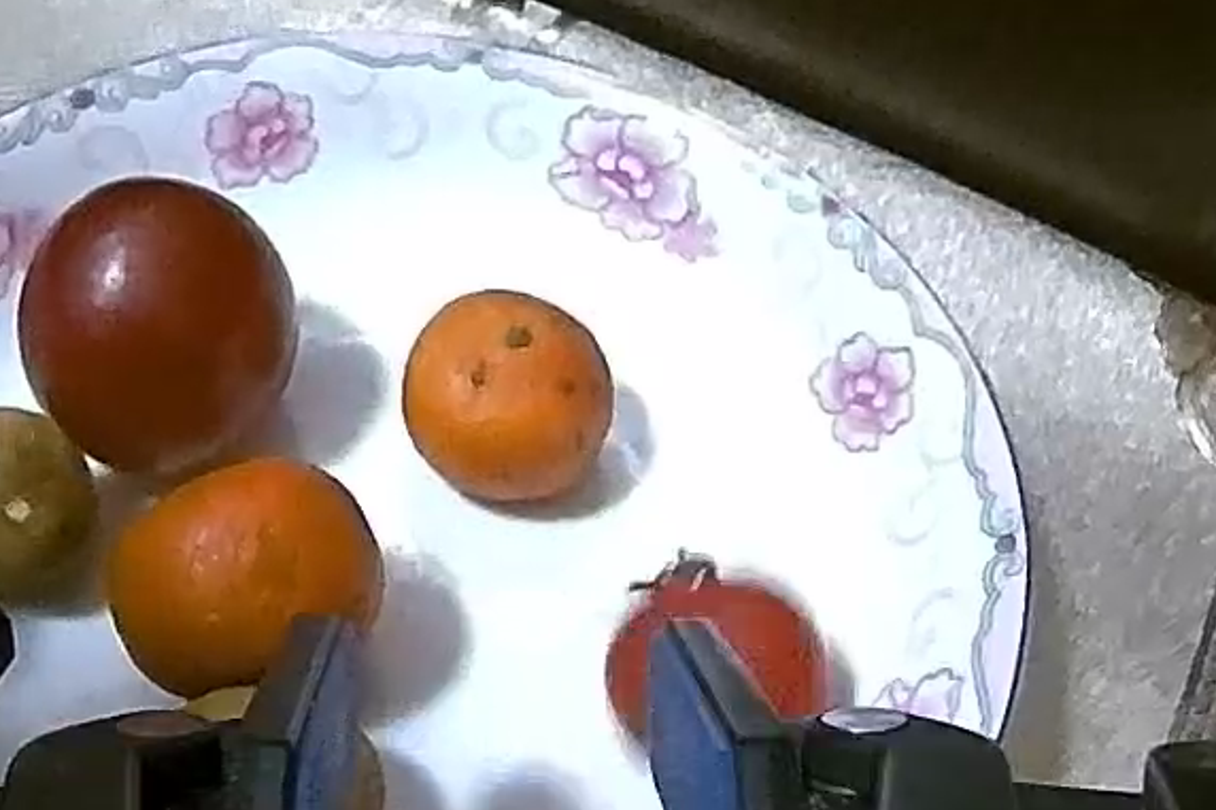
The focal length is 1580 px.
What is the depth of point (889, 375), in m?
0.23
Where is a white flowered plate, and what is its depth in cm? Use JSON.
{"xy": [942, 479], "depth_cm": 21.6}
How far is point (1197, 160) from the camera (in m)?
0.26
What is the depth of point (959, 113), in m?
0.28
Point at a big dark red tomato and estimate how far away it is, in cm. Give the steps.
Pixel: (156, 324)
Edges: (25, 378), (288, 274)
Span in the image = √((288 - 25)² + (378 - 274)²) = 283 px
Actual span ≈ 4.1 cm
Depth = focal length · actual span / span in the image = 1580 · 4.1 / 283 = 22.9 cm
